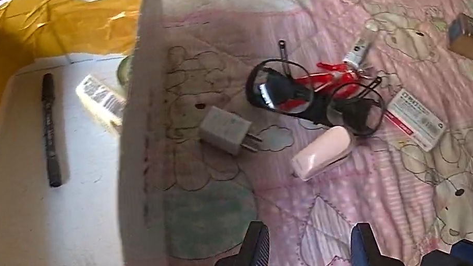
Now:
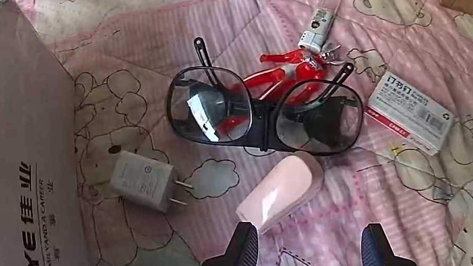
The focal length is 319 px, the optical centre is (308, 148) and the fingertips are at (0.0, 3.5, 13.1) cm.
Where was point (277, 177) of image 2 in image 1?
[320, 143]
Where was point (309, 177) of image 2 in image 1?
[343, 145]
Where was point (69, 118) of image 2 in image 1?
[163, 77]
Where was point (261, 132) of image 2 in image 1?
[315, 112]
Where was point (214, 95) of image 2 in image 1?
[284, 82]
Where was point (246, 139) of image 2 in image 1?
[304, 114]
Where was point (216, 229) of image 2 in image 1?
[272, 174]
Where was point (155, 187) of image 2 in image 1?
[236, 134]
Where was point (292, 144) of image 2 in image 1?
[335, 123]
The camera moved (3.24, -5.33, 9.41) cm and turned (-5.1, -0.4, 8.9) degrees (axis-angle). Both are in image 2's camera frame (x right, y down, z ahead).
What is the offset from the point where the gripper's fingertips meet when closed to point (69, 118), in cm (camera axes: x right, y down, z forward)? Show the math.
Same point in image 1: (163, 77)
Lens distortion: too large to triangulate
Estimated depth ≈ 19.9 cm
Right of the camera ≈ -18.9 cm
Down from the camera ≈ -2.4 cm
From the fingertips = (right, down, depth) - fingertips = (-18.9, -2.4, 19.9) - (0.0, 3.5, 13.1) = (-18.9, -5.9, 6.8) cm
Between the fingers? no
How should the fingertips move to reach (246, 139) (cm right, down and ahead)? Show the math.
Same point in image 1: (304, 114)
Lens distortion: small
Without the rotation = (304, 114) rotated by (5.1, 0.4, -8.9) degrees = (299, 86)
Parallax in x = 299 - 246 = 53 px
Pixels from centre = 299 - 308 = -9 px
Depth = (focal length · move right - pixels from centre · move ahead) / parallax = (319 · 3.24 - (-9) · 9.41) / 53 = (1033.56 - (-84.69)) / 53 = 1118.25 / 53 = 21.1 cm
Right of the camera = (x - centre x) · depth / focal length = (246 - 308) · 21.1 / 319 = -4.1 cm
Down from the camera = (y - centre y) · depth / focal length = (139 - 148) · 21.1 / 319 = -0.6 cm
From the fingertips = (right, down, depth) - fingertips = (-4.1, -0.6, 21.1) - (0.0, 3.5, 13.1) = (-4.1, -4.1, 8.0) cm
Between the fingers? no
